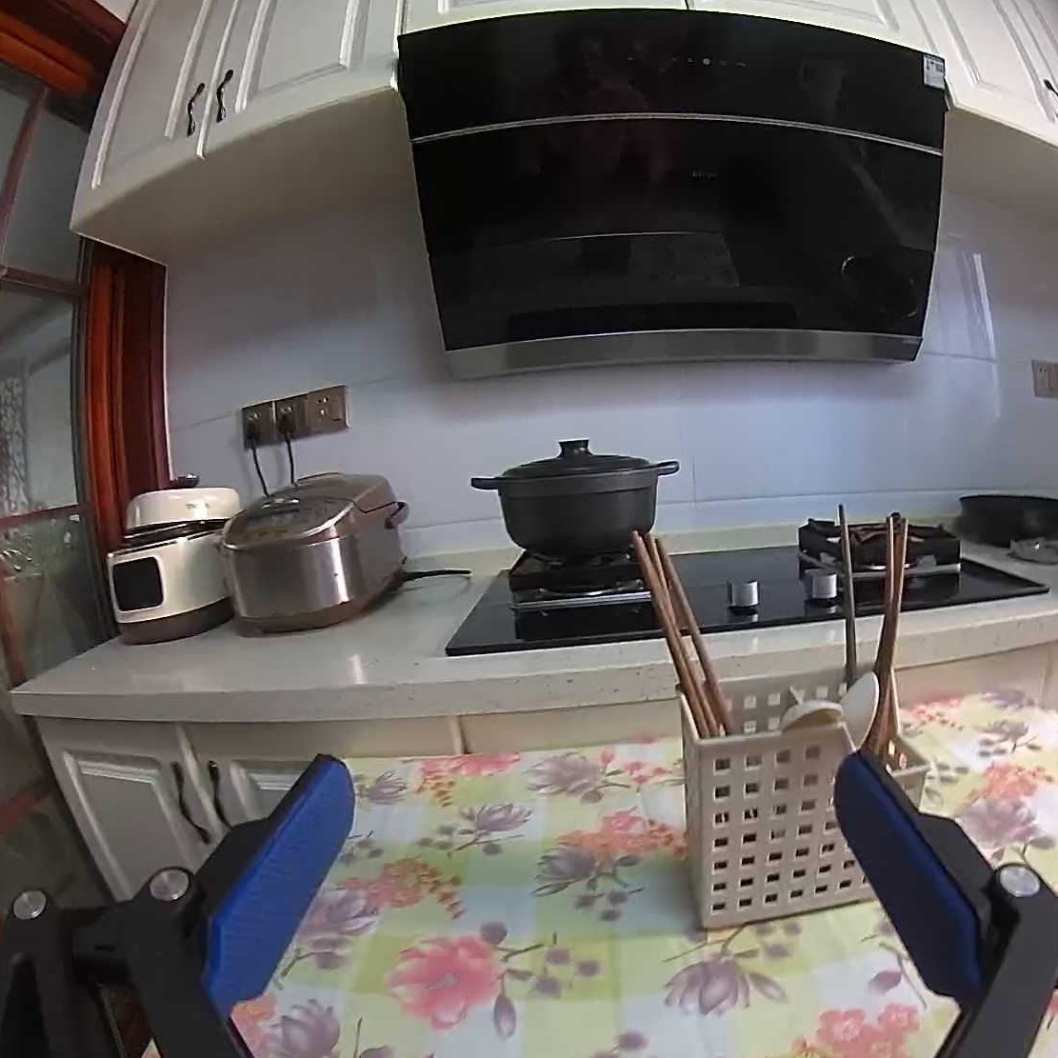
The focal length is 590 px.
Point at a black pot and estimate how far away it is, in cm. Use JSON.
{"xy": [578, 503], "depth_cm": 75.8}
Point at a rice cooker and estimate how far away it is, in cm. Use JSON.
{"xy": [166, 568], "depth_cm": 76.9}
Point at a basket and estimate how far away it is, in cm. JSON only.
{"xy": [768, 851], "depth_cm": 31.4}
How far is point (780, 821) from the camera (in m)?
0.31
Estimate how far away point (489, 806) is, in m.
0.51
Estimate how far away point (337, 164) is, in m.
0.85
